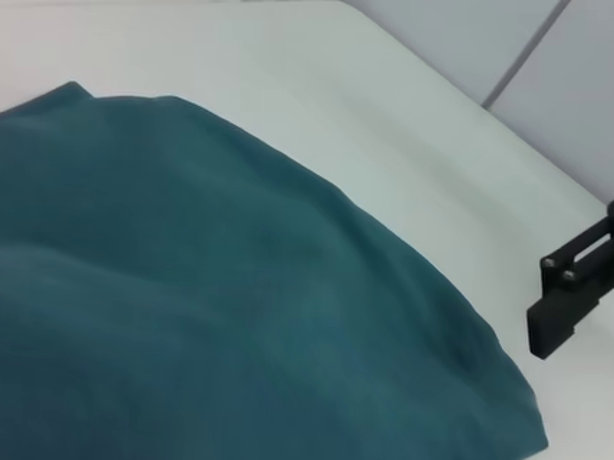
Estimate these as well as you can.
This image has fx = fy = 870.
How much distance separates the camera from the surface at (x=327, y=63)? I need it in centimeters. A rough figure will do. Roughly 68 cm
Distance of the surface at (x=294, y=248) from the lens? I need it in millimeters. Roughly 340 mm
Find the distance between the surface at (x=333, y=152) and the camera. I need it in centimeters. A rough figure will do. Roughly 56 cm
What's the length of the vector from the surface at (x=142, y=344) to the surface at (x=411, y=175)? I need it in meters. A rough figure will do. Roughly 0.38 m
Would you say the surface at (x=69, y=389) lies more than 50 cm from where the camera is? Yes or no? No
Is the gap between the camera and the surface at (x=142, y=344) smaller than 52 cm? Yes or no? Yes
